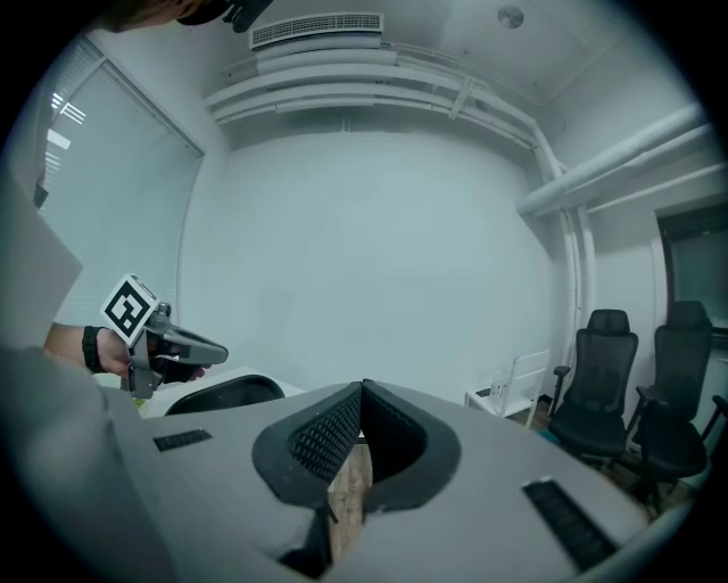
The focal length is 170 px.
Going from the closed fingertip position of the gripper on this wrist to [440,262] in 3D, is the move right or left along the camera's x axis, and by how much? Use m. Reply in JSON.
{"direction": "right", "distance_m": 0.584}

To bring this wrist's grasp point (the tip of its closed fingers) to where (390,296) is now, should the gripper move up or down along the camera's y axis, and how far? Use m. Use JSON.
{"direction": "up", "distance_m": 0.053}

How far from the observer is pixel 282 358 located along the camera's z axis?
115.0 cm

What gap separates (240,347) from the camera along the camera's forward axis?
1140 mm

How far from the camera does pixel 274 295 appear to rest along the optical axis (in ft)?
3.798

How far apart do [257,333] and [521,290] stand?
2.236 metres

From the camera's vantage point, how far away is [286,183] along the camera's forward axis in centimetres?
117.5

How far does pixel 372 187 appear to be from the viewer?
1.193 m

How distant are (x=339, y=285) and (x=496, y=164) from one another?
201.6cm

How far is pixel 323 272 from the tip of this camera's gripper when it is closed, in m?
1.119

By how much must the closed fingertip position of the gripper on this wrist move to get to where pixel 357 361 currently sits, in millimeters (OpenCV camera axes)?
(-31, 404, 1060)

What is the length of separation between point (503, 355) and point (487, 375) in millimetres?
223

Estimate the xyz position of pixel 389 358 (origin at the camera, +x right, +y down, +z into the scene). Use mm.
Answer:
(189, 437, 1173)

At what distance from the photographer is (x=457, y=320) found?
46.97 inches

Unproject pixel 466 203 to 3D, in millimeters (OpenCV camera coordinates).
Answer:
(879, -792, 1217)

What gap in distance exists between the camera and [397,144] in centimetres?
121.1

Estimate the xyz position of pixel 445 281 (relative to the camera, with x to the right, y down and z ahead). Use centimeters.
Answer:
(60.9, -11.0, 119.5)

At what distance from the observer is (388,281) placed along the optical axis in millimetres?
1182

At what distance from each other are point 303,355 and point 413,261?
104.1cm

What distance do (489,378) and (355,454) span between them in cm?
126.7

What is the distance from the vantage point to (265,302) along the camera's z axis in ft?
3.788

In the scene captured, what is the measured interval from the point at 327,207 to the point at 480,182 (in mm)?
1409
